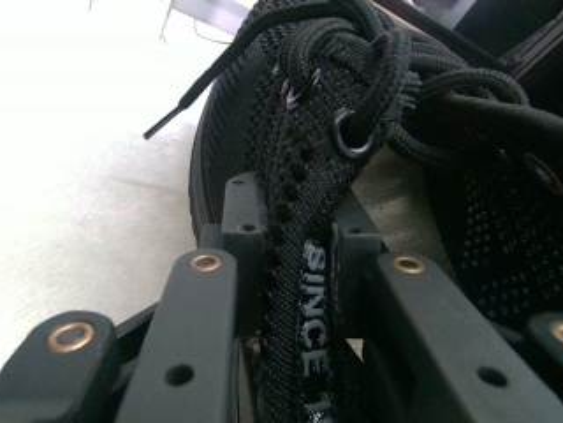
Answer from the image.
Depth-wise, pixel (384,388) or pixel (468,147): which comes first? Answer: Pixel (384,388).
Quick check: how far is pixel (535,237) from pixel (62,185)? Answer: About 389 mm apart.
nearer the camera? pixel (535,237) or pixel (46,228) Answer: Pixel (535,237) is closest.
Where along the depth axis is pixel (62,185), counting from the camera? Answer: Roughly 367 mm.
